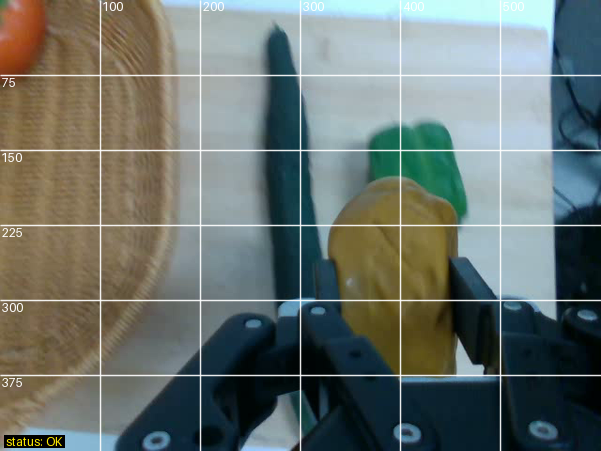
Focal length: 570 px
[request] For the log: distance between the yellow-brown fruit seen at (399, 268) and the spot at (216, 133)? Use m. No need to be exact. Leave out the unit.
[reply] 0.30
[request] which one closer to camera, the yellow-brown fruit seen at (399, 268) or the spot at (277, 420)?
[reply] yellow-brown fruit seen at (399, 268)
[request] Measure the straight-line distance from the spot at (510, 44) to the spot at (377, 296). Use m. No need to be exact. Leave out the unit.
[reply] 0.37
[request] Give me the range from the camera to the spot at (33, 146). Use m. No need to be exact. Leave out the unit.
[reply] 0.45
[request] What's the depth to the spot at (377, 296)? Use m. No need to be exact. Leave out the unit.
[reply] 0.19
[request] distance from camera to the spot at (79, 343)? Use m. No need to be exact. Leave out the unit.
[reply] 0.40
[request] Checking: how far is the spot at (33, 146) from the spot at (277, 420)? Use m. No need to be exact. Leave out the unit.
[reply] 0.28
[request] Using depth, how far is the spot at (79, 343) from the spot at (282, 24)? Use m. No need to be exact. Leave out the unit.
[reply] 0.30
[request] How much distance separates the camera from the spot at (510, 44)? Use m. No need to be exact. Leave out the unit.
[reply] 0.48
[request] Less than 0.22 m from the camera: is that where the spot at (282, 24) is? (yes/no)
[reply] no
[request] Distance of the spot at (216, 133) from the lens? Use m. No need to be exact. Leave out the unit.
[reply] 0.46
